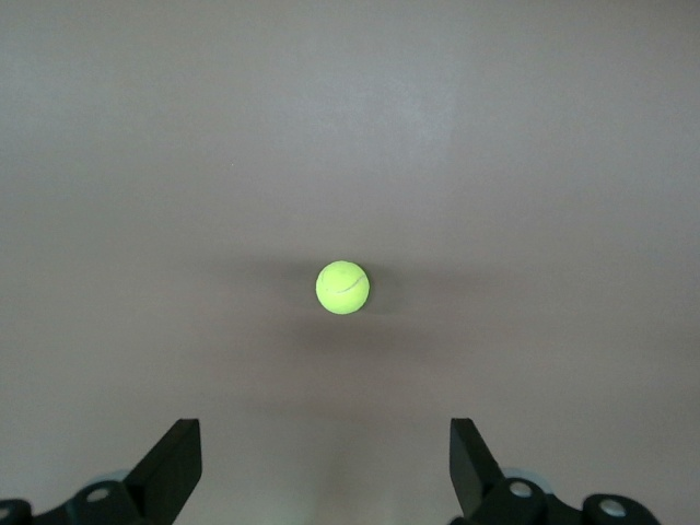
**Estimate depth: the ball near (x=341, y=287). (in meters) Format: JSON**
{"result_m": 0.497}

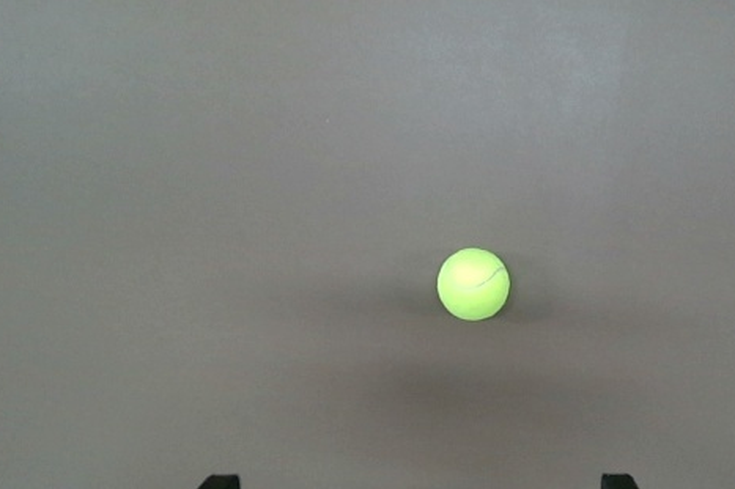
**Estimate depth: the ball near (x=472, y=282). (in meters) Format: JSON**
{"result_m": 0.532}

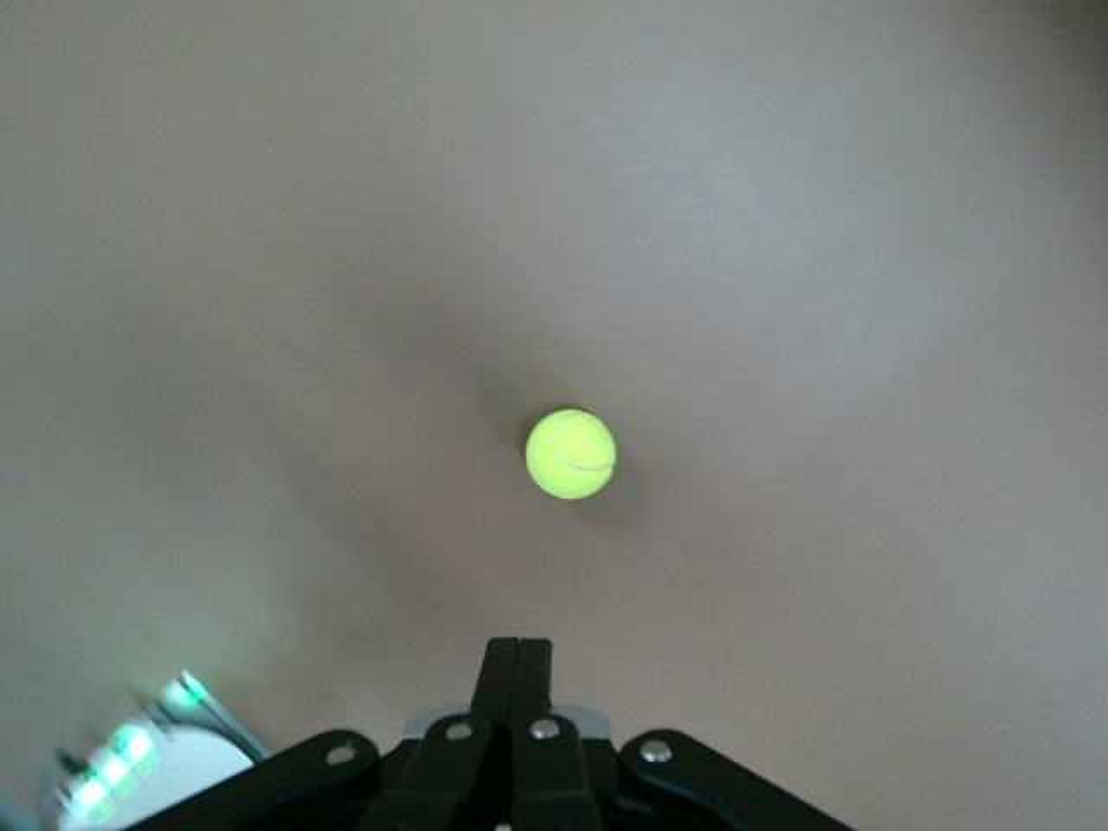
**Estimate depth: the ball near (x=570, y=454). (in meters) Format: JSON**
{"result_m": 0.490}

